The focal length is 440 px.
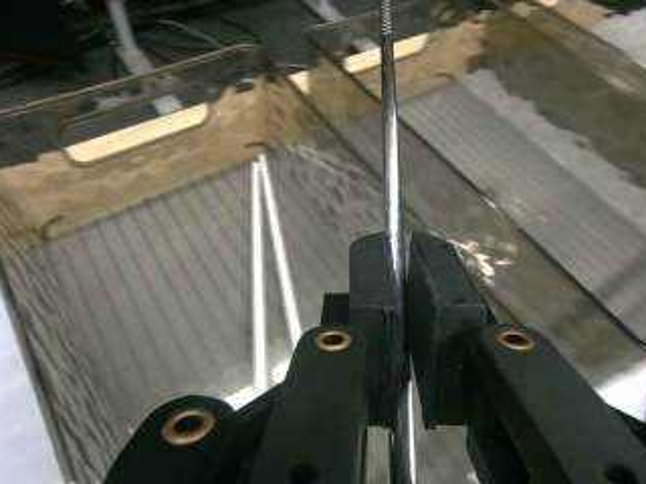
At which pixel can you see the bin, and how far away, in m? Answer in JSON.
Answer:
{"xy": [130, 122], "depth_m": 0.256}

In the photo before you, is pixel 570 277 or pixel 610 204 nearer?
pixel 570 277

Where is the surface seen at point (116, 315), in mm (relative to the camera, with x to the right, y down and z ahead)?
(-109, 39, 241)

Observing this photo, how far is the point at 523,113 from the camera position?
341 millimetres

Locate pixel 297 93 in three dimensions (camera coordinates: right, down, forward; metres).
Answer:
(-0.014, -0.084, 0.249)

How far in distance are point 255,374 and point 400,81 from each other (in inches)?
10.36

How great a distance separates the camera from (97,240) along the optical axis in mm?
267

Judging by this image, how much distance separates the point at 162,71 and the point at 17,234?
0.361ft

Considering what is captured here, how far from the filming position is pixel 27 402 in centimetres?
21.3

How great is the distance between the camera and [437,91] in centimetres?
37.0

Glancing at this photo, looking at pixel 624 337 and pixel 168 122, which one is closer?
pixel 624 337

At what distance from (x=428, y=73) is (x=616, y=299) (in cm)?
23.2

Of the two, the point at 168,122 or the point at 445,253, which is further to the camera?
the point at 168,122

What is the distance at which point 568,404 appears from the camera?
0.053 metres

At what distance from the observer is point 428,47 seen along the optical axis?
347mm

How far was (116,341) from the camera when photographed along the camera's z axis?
23.2 centimetres

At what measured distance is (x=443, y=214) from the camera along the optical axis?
23.1cm
